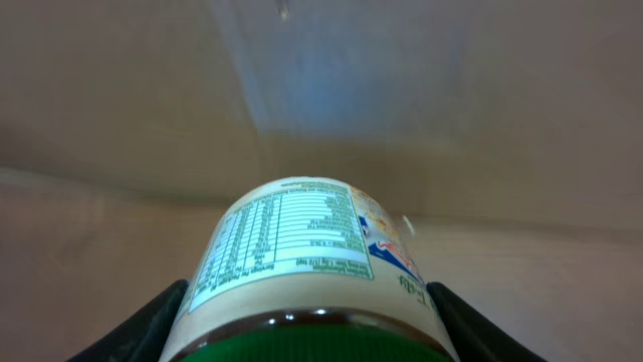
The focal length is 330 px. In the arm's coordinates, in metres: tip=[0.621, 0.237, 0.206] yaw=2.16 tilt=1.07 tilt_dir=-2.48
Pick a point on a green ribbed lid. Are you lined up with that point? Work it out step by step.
Green ribbed lid: pixel (308, 343)
Going straight down, the gripper lands at: (317, 299)
Offset right in the image ≈ 0.004 m
Offset up in the image ≈ -0.018 m
Image right, in the arm's axes = (cos(yaw), sin(yaw)) = (cos(2.16), sin(2.16)) = (-0.556, 0.831)
Image up, in the arm's axes = (-sin(yaw), cos(yaw)) = (-0.831, -0.556)
Move = offset right * image right + offset up * image up = 0.004 * (-0.556, 0.831) + (-0.018) * (-0.831, -0.556) = (0.013, 0.013) m
New position = tip + move = (0.621, 0.237) + (0.013, 0.013) = (0.634, 0.250) m
Distance to move = sqrt(0.013^2 + 0.013^2) = 0.018 m
Lined up (within 0.02 m)? 0.018 < 0.02, so yes
